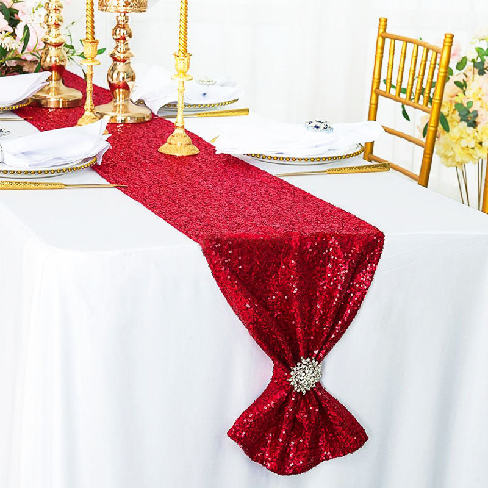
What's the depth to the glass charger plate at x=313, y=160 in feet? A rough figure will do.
9 ft
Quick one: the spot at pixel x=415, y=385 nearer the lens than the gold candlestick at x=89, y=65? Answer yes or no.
Yes
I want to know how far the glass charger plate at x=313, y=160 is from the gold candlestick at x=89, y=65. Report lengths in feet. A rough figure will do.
2 ft
